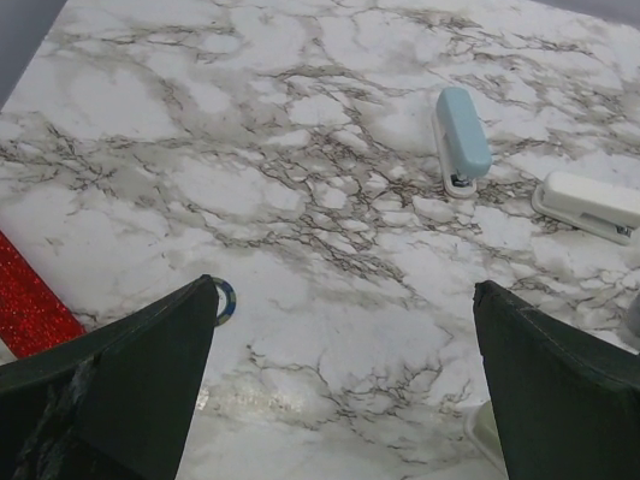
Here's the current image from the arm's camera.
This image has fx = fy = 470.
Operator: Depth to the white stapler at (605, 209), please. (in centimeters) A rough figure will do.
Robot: Somewhere near 41 cm.
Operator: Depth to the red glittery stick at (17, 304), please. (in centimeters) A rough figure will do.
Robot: Somewhere near 30 cm.
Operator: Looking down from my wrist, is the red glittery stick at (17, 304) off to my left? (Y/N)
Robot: Y
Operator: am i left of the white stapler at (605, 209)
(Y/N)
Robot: Y
